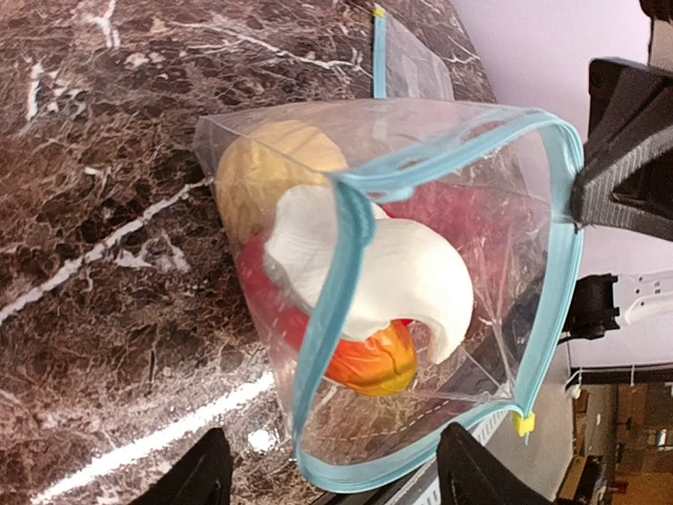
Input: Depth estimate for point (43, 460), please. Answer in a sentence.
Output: The depth at point (43, 460) is 125 mm.
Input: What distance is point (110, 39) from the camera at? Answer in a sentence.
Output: The camera sees point (110, 39) at a depth of 177 mm.
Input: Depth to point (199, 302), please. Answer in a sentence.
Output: The camera sees point (199, 302) at a depth of 200 mm.
